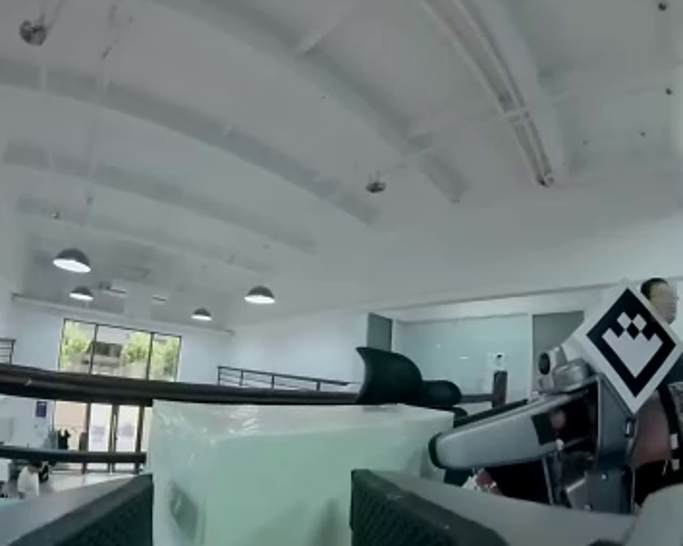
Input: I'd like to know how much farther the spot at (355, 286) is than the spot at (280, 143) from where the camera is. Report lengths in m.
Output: 1.77 metres
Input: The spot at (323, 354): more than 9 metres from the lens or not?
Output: No
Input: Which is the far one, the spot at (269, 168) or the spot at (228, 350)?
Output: The spot at (228, 350)
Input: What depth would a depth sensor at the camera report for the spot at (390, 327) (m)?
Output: 6.16 metres
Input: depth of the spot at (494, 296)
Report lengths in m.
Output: 3.91 metres
